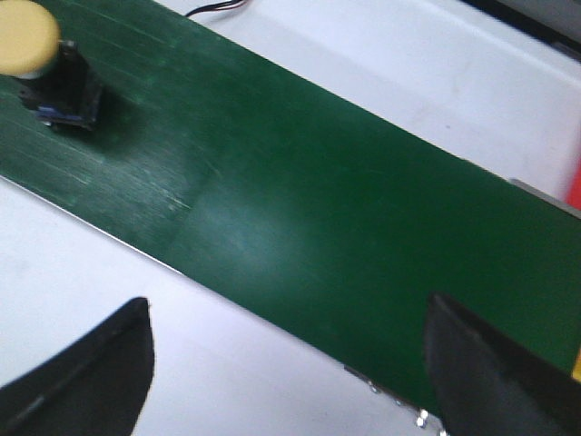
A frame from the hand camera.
From the camera, how far is the spot at pixel (103, 306)? Reply in plain English.
Answer: I'd estimate 12.5 inches.
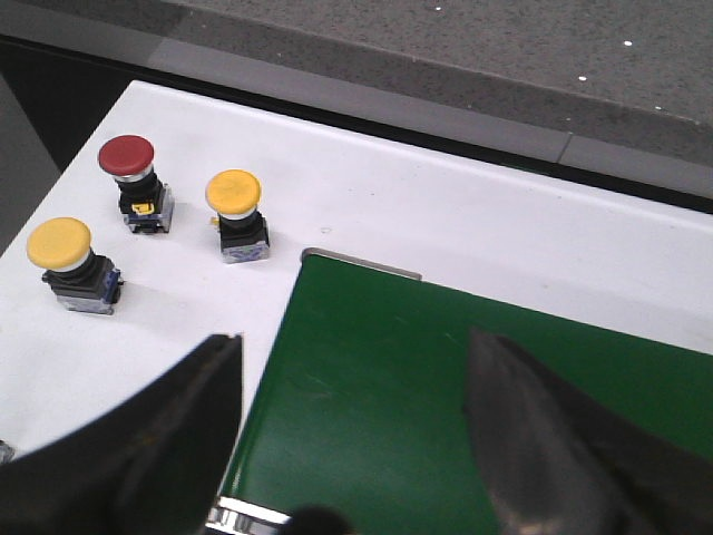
From the camera, how far is the spot at pixel (519, 455)? Reply in plain English.
Answer: I'd estimate 3.6 inches.
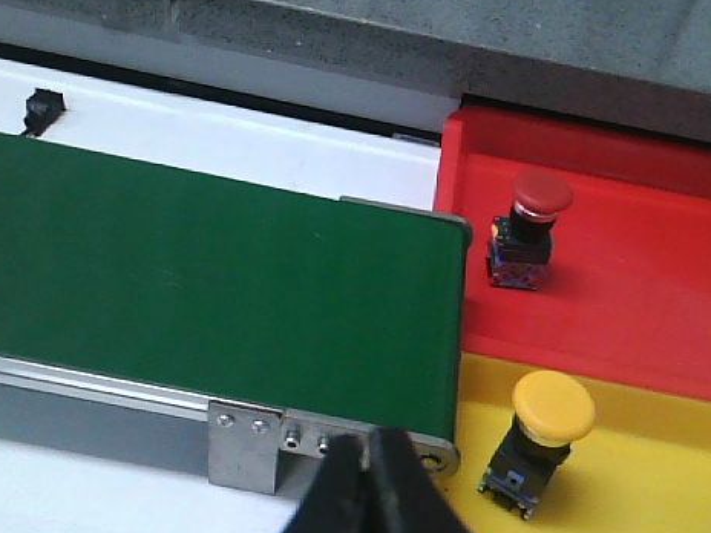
From the camera, how far is the spot at pixel (621, 22)? Reply in plain English.
Answer: I'd estimate 23.5 inches.
